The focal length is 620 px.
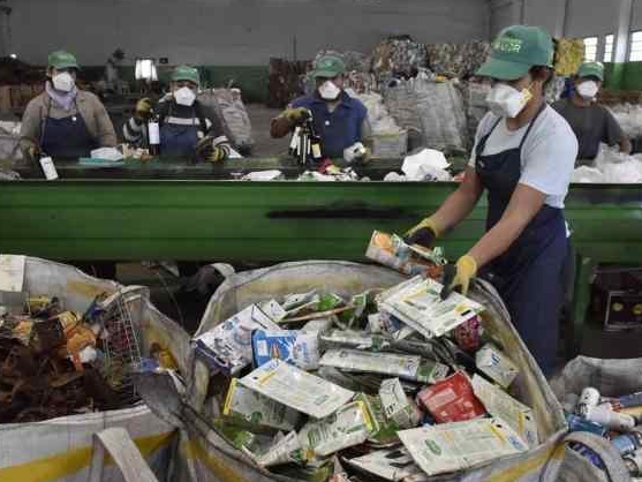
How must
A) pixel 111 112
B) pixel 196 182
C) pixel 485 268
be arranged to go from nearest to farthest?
1. pixel 485 268
2. pixel 196 182
3. pixel 111 112

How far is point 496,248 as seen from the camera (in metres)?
1.81

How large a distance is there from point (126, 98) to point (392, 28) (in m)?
10.2

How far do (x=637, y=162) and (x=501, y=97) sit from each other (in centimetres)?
176

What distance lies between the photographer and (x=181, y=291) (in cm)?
401

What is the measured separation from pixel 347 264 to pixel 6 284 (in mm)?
1129

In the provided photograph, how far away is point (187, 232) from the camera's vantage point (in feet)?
9.62

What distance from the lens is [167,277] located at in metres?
4.21

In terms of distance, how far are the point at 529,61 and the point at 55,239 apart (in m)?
2.21

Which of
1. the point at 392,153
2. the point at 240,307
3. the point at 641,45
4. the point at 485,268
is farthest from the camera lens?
the point at 641,45

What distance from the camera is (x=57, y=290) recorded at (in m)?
2.11

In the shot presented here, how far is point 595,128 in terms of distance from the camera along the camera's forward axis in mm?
4138

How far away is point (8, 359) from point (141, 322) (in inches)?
15.8

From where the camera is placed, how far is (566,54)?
674 cm

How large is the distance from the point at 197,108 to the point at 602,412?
296 cm

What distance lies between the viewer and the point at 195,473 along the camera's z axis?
1.28 metres

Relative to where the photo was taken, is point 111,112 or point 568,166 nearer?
point 568,166

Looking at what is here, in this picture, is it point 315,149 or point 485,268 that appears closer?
point 485,268

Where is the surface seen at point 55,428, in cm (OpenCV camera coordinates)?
(-58, 41, 138)

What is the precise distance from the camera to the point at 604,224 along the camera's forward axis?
9.59 ft

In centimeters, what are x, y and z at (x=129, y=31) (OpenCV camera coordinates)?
(-551, -602, 1791)

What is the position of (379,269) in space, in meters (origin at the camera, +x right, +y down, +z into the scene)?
(0.18, 0.08, 1.87)

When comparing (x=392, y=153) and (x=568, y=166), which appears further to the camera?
(x=392, y=153)
